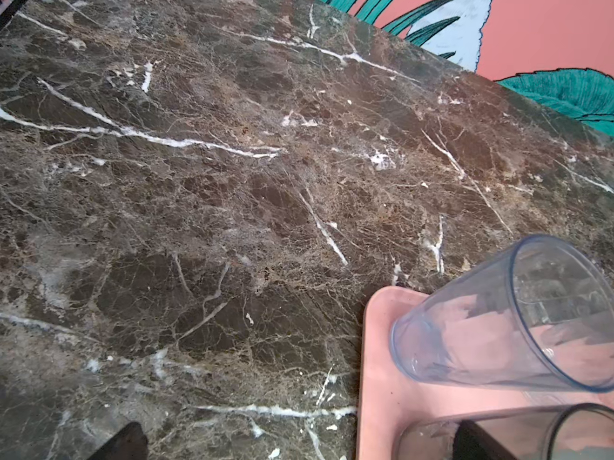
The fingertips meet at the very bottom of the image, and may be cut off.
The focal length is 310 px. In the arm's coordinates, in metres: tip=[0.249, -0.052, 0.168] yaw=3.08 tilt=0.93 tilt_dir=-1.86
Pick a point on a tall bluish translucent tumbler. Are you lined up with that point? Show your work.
Tall bluish translucent tumbler: at (499, 308)
Spot straight below the gripper: (229, 425)
Error right in the picture ≈ 0.122 m
Error up in the picture ≈ 0.055 m
Picture right, in the arm's axes = (cos(yaw), sin(yaw)) = (cos(3.08), sin(3.08)) = (-0.998, 0.062)
Picture up, in the arm's axes = (-sin(yaw), cos(yaw)) = (-0.062, -0.998)
Move = error right · picture right + error up · picture up = 0.122 · (-0.998, 0.062) + 0.055 · (-0.062, -0.998) = (-0.125, -0.047) m
Target = tip + move = (0.249, -0.052) + (-0.125, -0.047) = (0.124, -0.099) m
Distance to move = √((-0.125)² + (-0.047)²) = 0.134 m
Lined up (within 0.02 m)? 0.134 ≥ 0.02, so no
